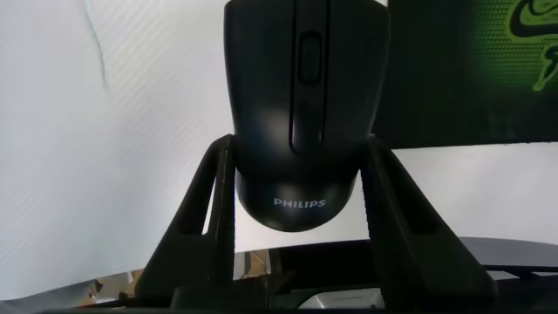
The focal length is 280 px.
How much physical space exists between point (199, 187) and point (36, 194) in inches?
9.09

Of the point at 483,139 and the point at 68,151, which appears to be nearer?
the point at 68,151

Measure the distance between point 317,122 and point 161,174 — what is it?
19.1 cm

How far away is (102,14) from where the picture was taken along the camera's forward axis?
18.8cm

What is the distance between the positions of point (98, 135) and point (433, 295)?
0.803ft

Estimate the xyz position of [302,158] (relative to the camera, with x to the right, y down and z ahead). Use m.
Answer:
(0.010, 0.001, 0.101)

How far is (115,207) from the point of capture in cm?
25.7

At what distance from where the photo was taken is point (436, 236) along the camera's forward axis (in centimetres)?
7.6

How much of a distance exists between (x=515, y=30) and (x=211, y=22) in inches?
9.65

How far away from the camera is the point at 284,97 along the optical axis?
9.4 centimetres

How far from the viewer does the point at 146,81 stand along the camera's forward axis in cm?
21.1

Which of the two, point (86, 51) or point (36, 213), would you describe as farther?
point (36, 213)

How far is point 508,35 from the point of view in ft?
0.755

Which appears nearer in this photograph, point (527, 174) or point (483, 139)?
point (483, 139)

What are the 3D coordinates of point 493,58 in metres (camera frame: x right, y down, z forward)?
(0.188, -0.084, 0.238)

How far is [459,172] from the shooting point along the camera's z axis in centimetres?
29.3

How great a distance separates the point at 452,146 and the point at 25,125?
373mm

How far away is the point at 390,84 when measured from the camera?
0.237m

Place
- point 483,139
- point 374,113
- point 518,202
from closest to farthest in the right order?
point 374,113 < point 483,139 < point 518,202

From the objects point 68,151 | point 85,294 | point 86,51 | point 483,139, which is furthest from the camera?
point 85,294

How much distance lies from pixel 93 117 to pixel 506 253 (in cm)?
49.6

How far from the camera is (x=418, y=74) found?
236mm

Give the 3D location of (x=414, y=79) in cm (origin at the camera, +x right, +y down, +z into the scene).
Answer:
(12.0, -6.5, 23.8)
